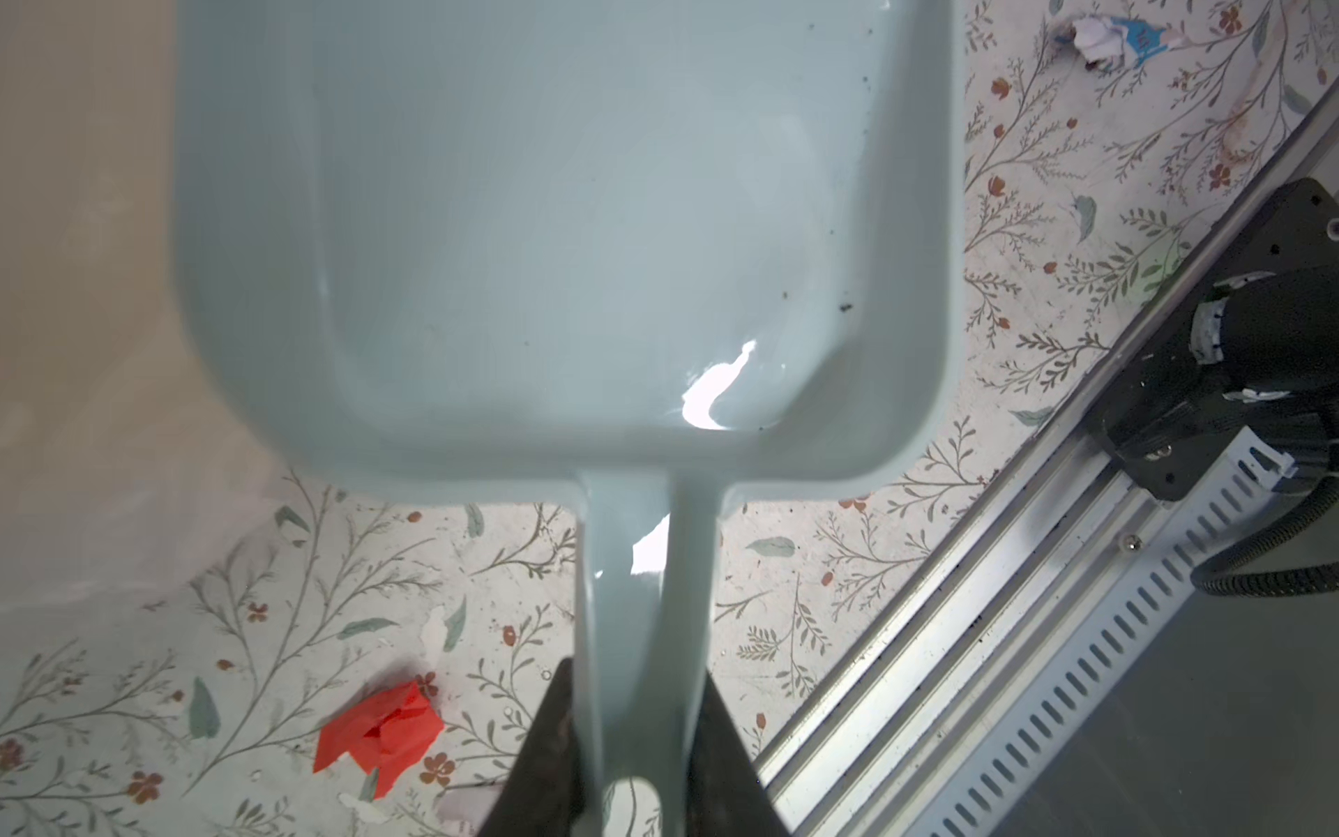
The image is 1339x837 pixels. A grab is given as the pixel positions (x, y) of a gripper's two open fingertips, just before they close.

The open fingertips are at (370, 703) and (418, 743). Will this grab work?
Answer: No

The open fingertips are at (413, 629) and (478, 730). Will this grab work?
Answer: No

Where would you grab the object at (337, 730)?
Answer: [[349, 686], [423, 774]]

